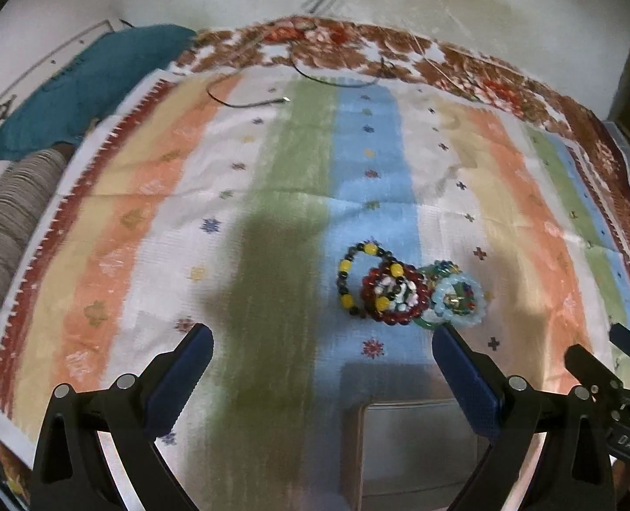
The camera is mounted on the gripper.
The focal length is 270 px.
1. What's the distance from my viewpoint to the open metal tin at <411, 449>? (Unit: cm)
18.7
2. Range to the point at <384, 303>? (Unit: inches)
10.0
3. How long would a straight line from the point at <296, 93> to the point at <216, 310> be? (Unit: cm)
43.9
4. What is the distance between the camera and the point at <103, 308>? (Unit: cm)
23.8
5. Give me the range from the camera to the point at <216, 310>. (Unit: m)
0.251
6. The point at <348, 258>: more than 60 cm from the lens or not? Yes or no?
no
